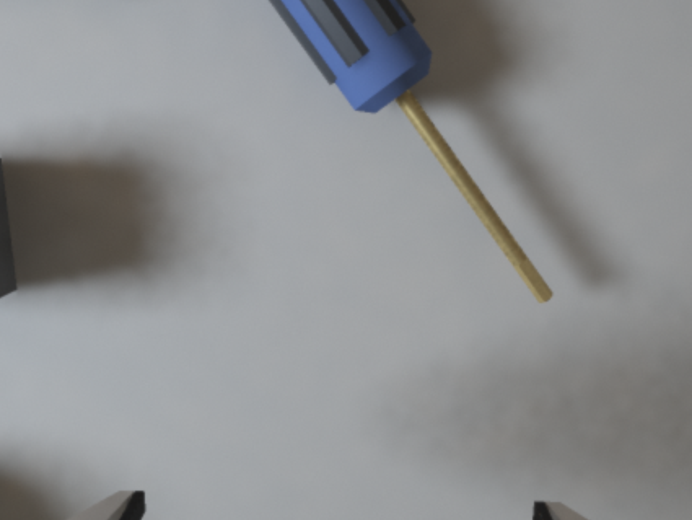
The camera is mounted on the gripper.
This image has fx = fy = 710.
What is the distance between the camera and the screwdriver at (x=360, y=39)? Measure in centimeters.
13
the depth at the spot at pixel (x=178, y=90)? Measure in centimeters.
15
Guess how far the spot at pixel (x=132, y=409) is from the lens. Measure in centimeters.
17
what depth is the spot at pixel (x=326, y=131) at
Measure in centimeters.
15
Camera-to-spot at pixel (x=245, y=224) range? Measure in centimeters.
16
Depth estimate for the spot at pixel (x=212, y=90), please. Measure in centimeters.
15
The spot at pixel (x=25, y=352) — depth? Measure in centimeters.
16
